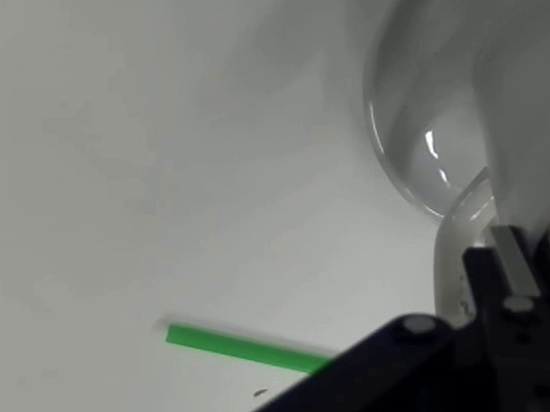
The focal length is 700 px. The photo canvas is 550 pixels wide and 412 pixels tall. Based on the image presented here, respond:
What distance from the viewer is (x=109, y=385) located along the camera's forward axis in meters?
0.349

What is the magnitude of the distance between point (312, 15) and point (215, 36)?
3.5cm

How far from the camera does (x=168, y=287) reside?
1.026 feet

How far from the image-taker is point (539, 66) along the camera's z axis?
7.25 inches

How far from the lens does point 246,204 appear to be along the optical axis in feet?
0.941

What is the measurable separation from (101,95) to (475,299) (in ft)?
0.575

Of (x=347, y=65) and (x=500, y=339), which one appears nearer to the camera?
(x=500, y=339)

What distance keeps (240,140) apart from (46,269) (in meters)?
0.103

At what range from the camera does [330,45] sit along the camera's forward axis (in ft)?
0.807

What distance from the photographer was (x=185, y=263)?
30.5 centimetres

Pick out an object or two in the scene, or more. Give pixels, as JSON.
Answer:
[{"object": "handle", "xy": [450, 263]}]

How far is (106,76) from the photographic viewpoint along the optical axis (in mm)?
257

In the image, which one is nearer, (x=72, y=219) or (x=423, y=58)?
(x=423, y=58)

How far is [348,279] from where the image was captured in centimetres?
30.8

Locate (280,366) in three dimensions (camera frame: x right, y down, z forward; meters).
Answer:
(0.004, 0.077, 0.339)

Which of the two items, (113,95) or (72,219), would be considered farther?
(72,219)

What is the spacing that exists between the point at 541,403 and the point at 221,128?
0.639 feet

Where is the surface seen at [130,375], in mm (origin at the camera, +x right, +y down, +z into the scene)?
(-66, 80, 346)
